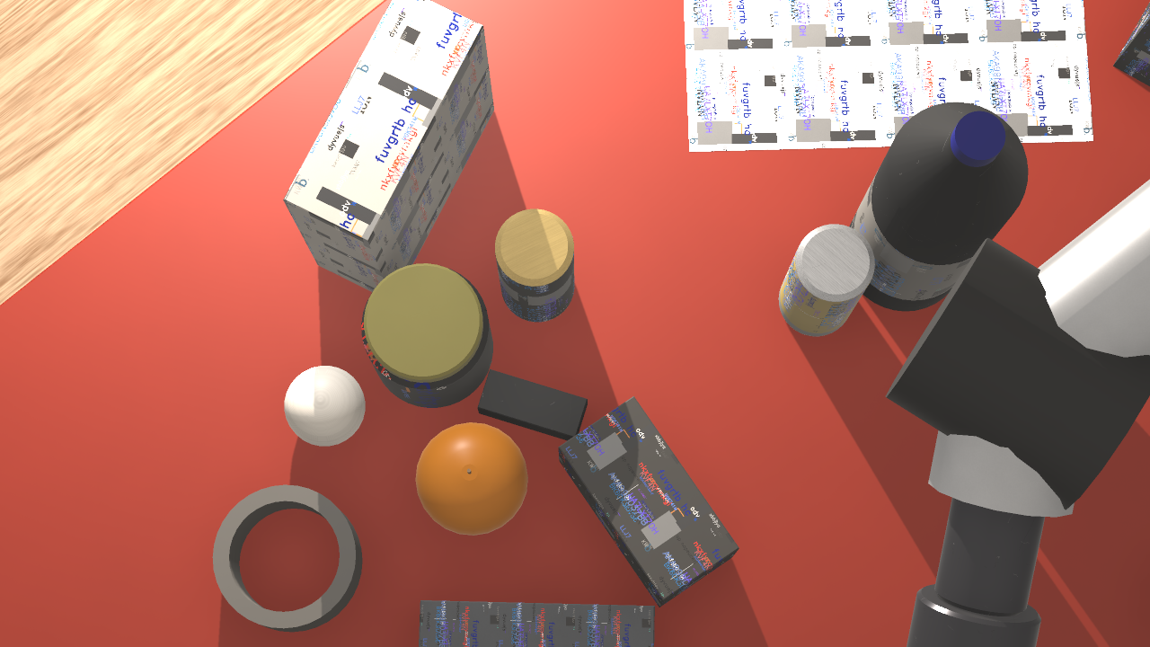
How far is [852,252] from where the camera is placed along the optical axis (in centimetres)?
148.0

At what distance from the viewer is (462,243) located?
1619mm

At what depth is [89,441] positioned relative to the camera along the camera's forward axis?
62.65 inches

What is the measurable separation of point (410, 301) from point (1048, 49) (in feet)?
1.703

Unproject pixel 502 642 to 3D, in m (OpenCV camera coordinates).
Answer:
(-0.050, 0.220, 1.535)

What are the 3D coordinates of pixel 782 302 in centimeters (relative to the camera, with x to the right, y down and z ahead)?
(14.8, -1.5, 158.5)

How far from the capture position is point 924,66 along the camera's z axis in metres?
1.643

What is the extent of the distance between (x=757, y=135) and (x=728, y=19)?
0.091 meters

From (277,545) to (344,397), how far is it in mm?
122

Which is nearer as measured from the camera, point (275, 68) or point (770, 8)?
point (770, 8)

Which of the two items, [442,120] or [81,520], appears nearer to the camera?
[442,120]

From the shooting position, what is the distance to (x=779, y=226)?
1.621 meters

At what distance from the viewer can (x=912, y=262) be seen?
1465 millimetres

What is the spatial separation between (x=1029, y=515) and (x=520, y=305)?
469 mm

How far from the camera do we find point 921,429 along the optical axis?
1.593 metres

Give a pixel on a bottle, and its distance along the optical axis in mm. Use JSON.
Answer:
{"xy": [939, 201], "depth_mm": 1360}

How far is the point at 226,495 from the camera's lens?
5.197ft

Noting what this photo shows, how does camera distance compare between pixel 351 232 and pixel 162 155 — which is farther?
pixel 162 155
